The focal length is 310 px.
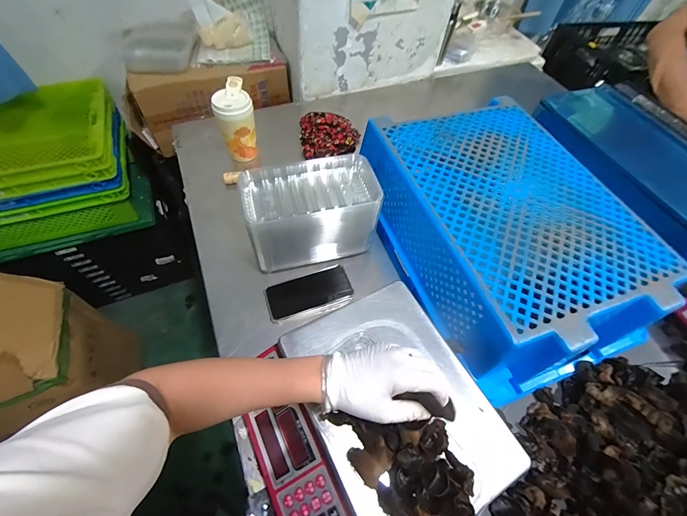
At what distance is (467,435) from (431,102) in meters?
1.132

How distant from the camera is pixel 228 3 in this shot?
0.991 m

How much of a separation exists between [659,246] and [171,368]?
0.744 metres

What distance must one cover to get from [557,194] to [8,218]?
4.481ft

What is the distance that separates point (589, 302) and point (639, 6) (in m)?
2.050

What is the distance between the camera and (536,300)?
0.448 metres

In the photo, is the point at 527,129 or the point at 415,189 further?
the point at 527,129

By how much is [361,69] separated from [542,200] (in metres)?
0.703

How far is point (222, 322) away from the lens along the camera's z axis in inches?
22.37

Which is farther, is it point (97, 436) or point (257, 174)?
point (257, 174)

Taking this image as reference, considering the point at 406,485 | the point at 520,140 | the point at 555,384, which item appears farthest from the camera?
the point at 520,140

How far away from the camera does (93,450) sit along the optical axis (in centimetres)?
22.6

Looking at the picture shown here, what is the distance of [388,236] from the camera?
0.673 metres

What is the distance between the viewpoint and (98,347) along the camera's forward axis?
915 millimetres

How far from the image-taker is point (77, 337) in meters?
0.875

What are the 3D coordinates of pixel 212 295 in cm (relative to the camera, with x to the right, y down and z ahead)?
(-25.2, 7.1, 60.1)

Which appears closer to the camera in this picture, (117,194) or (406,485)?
(406,485)

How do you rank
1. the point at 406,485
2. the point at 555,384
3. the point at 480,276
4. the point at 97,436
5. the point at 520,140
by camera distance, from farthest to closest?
the point at 520,140 > the point at 555,384 > the point at 480,276 > the point at 406,485 > the point at 97,436

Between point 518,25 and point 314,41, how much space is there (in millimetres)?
1241

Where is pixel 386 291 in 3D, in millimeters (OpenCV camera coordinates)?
(68, 54, 502)

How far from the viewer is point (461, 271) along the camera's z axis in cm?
48.5

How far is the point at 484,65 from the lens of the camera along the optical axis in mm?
1186

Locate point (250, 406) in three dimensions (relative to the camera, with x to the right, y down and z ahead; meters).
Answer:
(-0.097, 0.155, 0.325)
